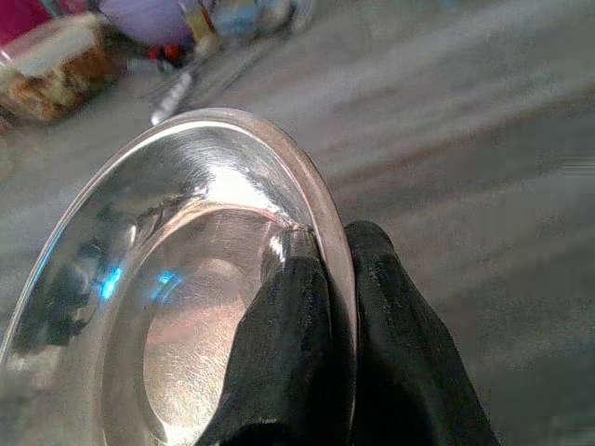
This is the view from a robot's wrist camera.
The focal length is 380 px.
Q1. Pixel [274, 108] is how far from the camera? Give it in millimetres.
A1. 264 mm or so.

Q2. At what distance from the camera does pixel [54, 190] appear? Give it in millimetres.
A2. Its depth is about 296 mm.

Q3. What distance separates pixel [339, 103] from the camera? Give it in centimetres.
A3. Somewhere near 23.8 cm.

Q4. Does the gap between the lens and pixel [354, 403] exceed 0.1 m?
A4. no

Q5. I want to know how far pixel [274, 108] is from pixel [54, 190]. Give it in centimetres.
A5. roughly 18.6 cm

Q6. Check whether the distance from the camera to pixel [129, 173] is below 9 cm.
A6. no

